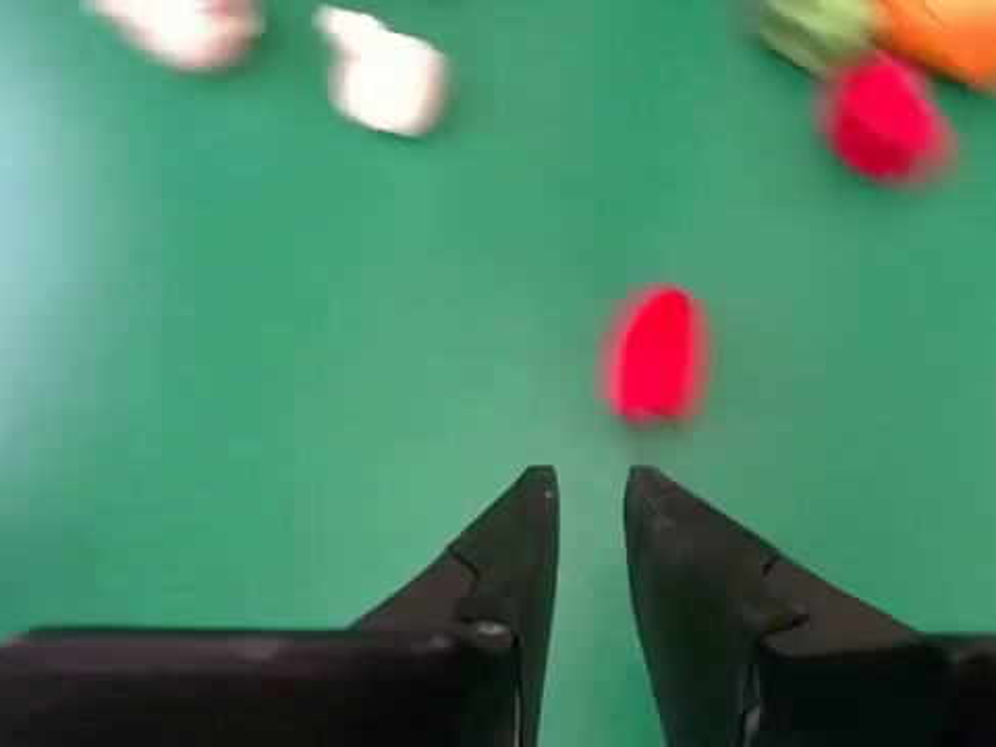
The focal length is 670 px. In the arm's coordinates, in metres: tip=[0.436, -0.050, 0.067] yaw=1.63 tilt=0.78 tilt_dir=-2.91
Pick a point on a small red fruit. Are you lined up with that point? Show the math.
Small red fruit: at (656, 353)
Where the gripper would land if lowered straight down: (622, 563)
Gap right in the picture ≈ 0.014 m
Gap up in the picture ≈ 0.050 m
Picture right, in the arm's axes = (cos(yaw), sin(yaw)) = (cos(1.63), sin(1.63)) = (-0.059, 0.998)
Picture up, in the arm's axes = (-sin(yaw), cos(yaw)) = (-0.998, -0.059)
Move = gap right × picture right + gap up × picture up = 0.014 × (-0.059, 0.998) + 0.050 × (-0.998, -0.059) = (-0.051, 0.011) m
New position = tip + move = (0.436, -0.050) + (-0.051, 0.011) = (0.385, -0.039) m
Distance to move = √((-0.051)² + 0.011²) = 0.052 m
Lined up (within 0.02 m)? 0.052 ≥ 0.02, so no
